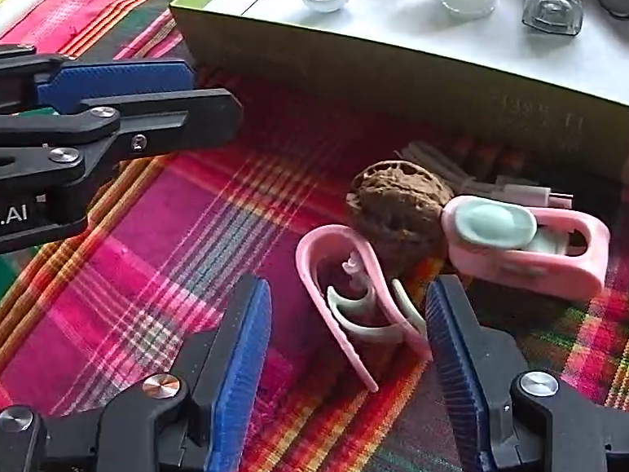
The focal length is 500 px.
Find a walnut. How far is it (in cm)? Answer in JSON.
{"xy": [394, 200], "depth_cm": 13.7}
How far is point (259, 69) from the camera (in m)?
0.22
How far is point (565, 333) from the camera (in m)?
0.13
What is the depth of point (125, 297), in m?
0.16
